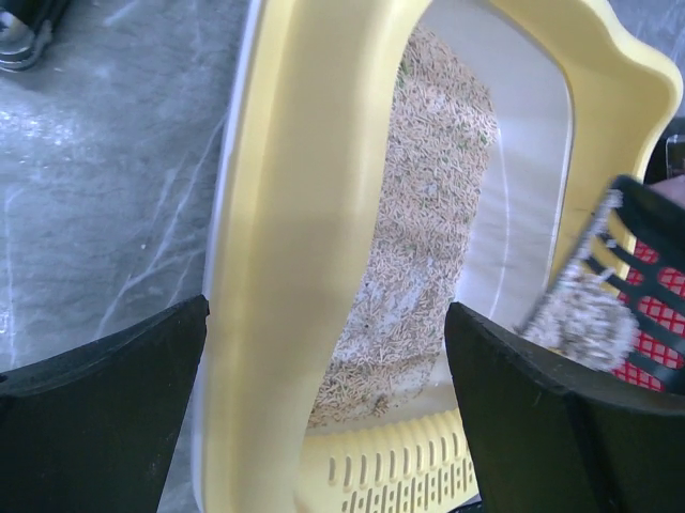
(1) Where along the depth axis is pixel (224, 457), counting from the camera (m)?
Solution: The camera sees pixel (224, 457) at a depth of 0.194 m.
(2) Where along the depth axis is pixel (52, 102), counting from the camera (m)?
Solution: The camera sees pixel (52, 102) at a depth of 0.222 m.
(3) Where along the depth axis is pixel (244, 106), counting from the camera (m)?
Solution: The camera sees pixel (244, 106) at a depth of 0.161 m.
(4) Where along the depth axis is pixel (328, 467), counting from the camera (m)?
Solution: The camera sees pixel (328, 467) at a depth of 0.245 m.
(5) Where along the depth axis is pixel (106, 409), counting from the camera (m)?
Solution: The camera sees pixel (106, 409) at a depth of 0.086 m.
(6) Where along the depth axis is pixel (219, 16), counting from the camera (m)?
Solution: The camera sees pixel (219, 16) at a depth of 0.259 m.
